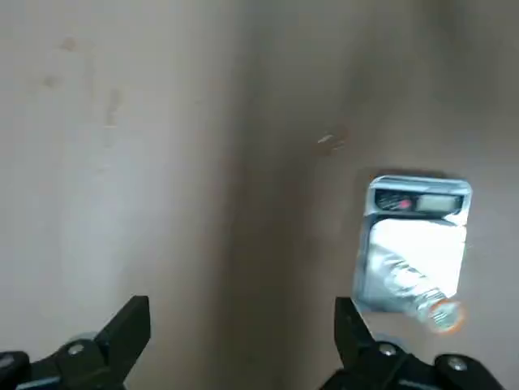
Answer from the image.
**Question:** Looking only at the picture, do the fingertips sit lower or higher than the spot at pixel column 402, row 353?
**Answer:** higher

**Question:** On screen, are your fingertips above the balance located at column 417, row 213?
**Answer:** no

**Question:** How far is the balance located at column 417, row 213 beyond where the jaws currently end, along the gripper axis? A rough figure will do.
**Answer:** 12 inches

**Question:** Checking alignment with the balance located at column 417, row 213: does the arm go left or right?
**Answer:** right

